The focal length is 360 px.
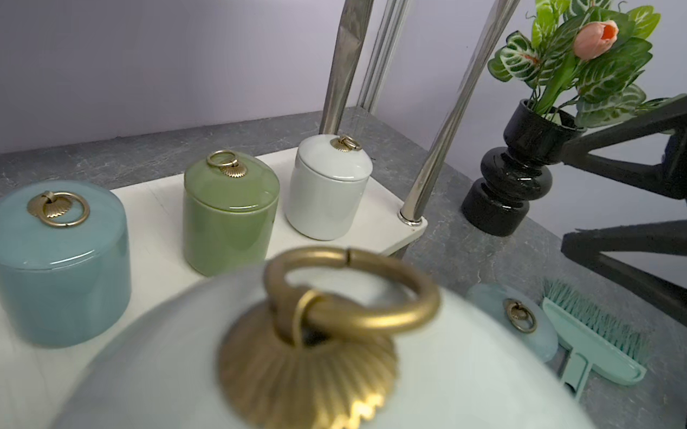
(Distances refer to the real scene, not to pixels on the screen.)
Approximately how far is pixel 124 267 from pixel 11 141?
0.385m

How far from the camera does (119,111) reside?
1.712 feet

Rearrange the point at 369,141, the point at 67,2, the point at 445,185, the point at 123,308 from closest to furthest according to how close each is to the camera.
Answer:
the point at 123,308 < the point at 67,2 < the point at 445,185 < the point at 369,141

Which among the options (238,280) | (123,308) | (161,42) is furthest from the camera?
(161,42)

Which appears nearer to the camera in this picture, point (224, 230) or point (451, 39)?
point (224, 230)

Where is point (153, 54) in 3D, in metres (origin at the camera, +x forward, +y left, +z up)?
(0.517, 0.286, 0.225)

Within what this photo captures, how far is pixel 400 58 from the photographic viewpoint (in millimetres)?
856

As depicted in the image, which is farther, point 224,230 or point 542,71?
point 542,71

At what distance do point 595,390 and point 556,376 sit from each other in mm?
45

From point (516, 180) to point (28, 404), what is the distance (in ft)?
1.932

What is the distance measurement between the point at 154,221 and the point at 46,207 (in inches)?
5.16

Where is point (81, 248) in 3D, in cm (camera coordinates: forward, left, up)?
(19.3, 15.0, -1.8)

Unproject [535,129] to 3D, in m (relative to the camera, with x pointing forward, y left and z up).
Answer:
(0.529, -0.256, 0.109)

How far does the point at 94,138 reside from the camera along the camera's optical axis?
0.516 m

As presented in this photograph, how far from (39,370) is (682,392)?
64.5 centimetres

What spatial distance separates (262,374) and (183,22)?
23.90 inches

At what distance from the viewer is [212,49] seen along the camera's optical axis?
1.900 ft

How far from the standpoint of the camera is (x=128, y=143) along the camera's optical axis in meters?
0.510

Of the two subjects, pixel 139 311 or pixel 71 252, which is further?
pixel 139 311

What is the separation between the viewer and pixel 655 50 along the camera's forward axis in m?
0.592

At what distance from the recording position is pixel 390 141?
0.783 m

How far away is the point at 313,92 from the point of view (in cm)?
79.7

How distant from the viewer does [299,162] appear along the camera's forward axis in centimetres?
33.0
